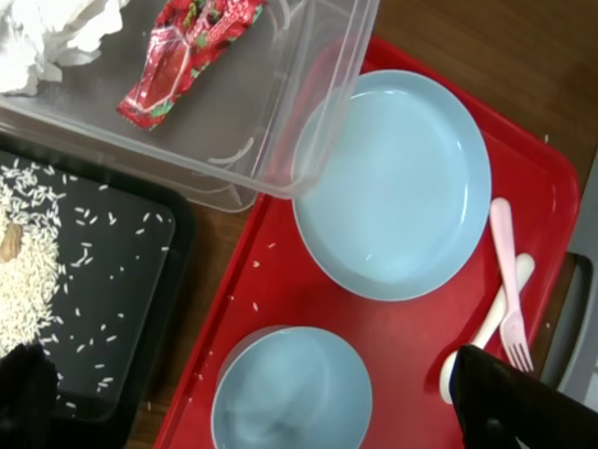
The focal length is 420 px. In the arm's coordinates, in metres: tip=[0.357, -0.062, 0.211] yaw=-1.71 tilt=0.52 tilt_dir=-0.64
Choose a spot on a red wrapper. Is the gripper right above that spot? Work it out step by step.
Red wrapper: at (206, 18)
Going straight down, the gripper lands at: (175, 264)
Error right in the image ≈ 0.019 m
Error up in the image ≈ 0.174 m
Image right, in the arm's axes = (cos(yaw), sin(yaw)) = (cos(-1.71), sin(-1.71)) = (-0.139, -0.990)
Image up, in the arm's axes = (-sin(yaw), cos(yaw)) = (0.990, -0.139)
Move = error right × image right + error up × image up = 0.019 × (-0.139, -0.990) + 0.174 × (0.990, -0.139) = (0.170, -0.043) m
New position = tip + move = (0.357, -0.062) + (0.170, -0.043) = (0.527, -0.105) m
Length of the move = √(0.170² + (-0.043)²) = 0.175 m
Lined up (within 0.02 m)? 0.175 ≥ 0.02, so no
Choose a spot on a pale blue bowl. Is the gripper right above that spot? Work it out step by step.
Pale blue bowl: at (294, 393)
Going straight down, the gripper lands at: (175, 264)
Error right in the image ≈ 0.096 m
Error up in the image ≈ -0.107 m
Image right, in the arm's axes = (cos(yaw), sin(yaw)) = (cos(-1.71), sin(-1.71)) = (-0.139, -0.990)
Image up, in the arm's axes = (-sin(yaw), cos(yaw)) = (0.990, -0.139)
Move = error right × image right + error up × image up = 0.096 × (-0.139, -0.990) + (-0.107) × (0.990, -0.139) = (-0.119, -0.080) m
New position = tip + move = (0.357, -0.062) + (-0.119, -0.080) = (0.238, -0.142) m
Length of the move = √((-0.119)² + (-0.080)²) = 0.143 m
Lined up (within 0.02 m)? 0.143 ≥ 0.02, so no
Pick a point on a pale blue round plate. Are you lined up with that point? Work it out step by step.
Pale blue round plate: at (394, 211)
Going straight down, the gripper lands at: (175, 264)
Error right in the image ≈ 0.183 m
Error up in the image ≈ 0.041 m
Image right, in the arm's axes = (cos(yaw), sin(yaw)) = (cos(-1.71), sin(-1.71)) = (-0.139, -0.990)
Image up, in the arm's axes = (-sin(yaw), cos(yaw)) = (0.990, -0.139)
Move = error right × image right + error up × image up = 0.183 × (-0.139, -0.990) + 0.041 × (0.990, -0.139) = (0.015, -0.187) m
New position = tip + move = (0.357, -0.062) + (0.015, -0.187) = (0.372, -0.249) m
Length of the move = √(0.015² + (-0.187)²) = 0.188 m
Lined up (within 0.02 m)? 0.188 ≥ 0.02, so no
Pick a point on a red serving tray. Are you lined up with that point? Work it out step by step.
Red serving tray: at (404, 334)
Going straight down, the gripper lands at: (175, 264)
Error right in the image ≈ 0.198 m
Error up in the image ≈ -0.066 m
Image right, in the arm's axes = (cos(yaw), sin(yaw)) = (cos(-1.71), sin(-1.71)) = (-0.139, -0.990)
Image up, in the arm's axes = (-sin(yaw), cos(yaw)) = (0.990, -0.139)
Move = error right × image right + error up × image up = 0.198 × (-0.139, -0.990) + (-0.066) × (0.990, -0.139) = (-0.093, -0.187) m
New position = tip + move = (0.357, -0.062) + (-0.093, -0.187) = (0.264, -0.249) m
Length of the move = √((-0.093)² + (-0.187)²) = 0.209 m
Lined up (within 0.02 m)? 0.209 ≥ 0.02, so no
